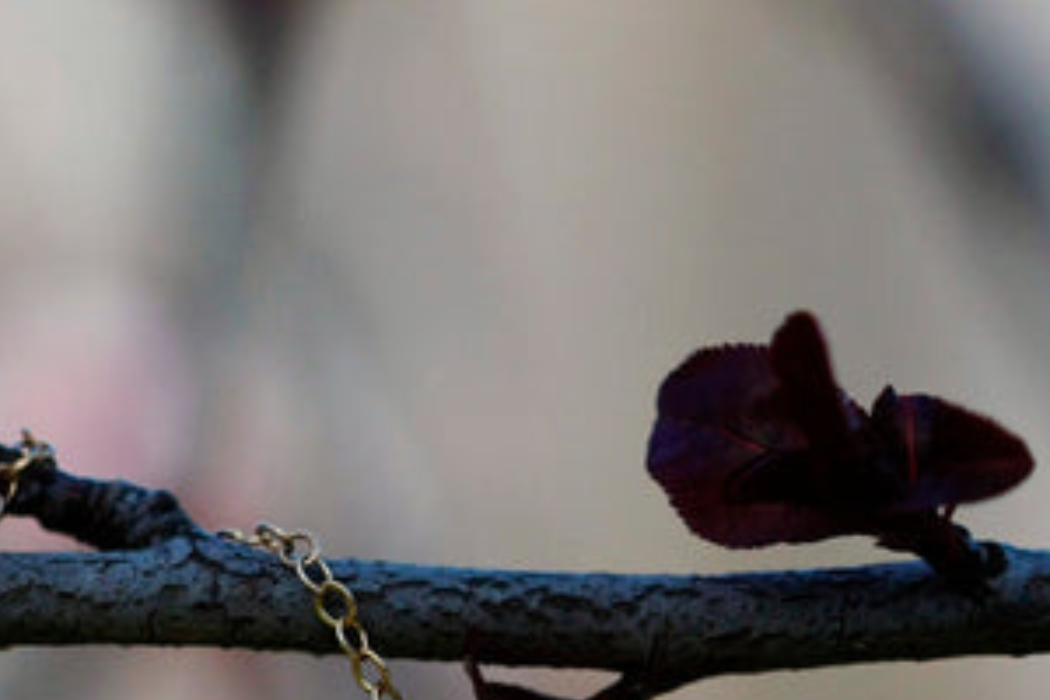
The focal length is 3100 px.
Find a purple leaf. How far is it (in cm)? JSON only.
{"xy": [824, 453], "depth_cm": 10.6}
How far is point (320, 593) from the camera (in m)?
0.109
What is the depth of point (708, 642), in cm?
10.7
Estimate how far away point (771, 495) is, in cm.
10.9
